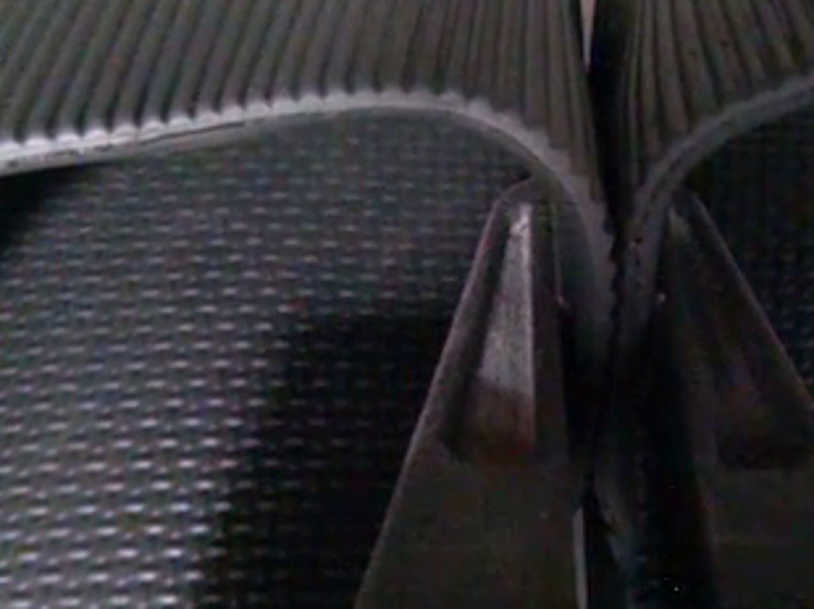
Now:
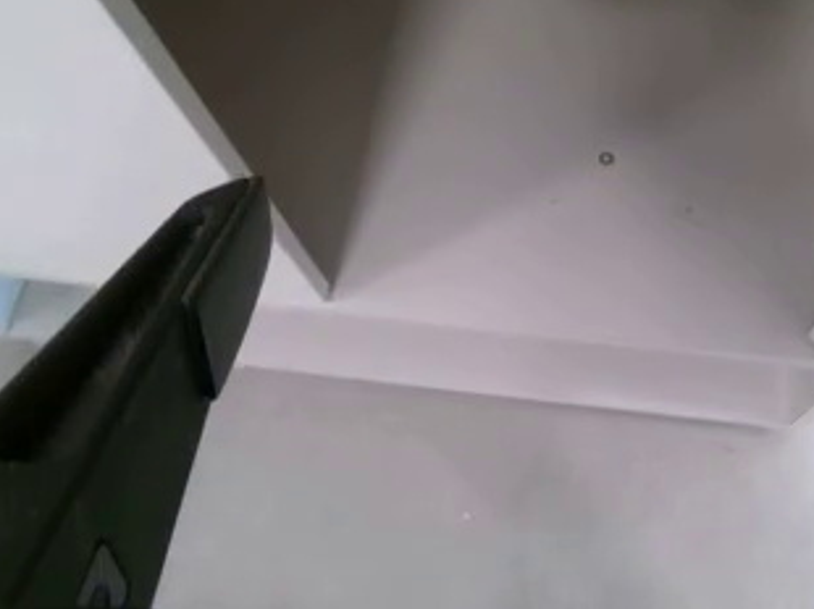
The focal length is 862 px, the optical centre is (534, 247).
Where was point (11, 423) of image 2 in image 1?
on the gripper
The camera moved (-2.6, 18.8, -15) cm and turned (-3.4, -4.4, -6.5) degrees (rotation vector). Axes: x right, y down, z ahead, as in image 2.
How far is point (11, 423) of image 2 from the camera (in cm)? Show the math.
Match in image 1: it moves with the camera, so can't triangulate
Depth by eye ≈ 7.8 cm
